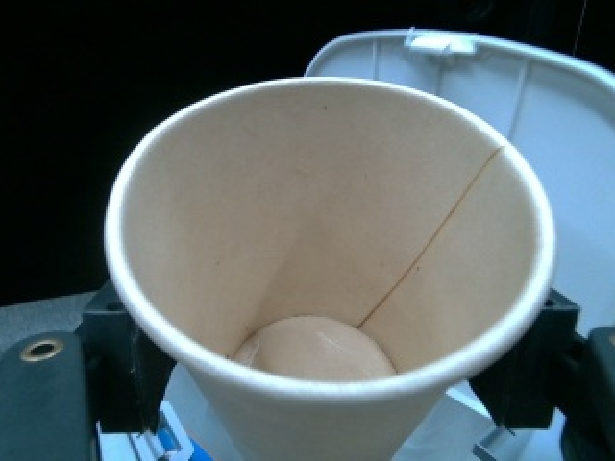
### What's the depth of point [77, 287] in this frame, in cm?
137.6 centimetres.

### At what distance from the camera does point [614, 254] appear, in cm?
13.7 centimetres.

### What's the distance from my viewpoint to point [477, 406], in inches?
7.6 inches.

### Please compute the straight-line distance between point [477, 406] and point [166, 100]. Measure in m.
1.099 metres.

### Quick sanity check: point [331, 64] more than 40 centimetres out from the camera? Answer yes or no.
No.

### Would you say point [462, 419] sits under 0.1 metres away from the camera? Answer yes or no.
No.

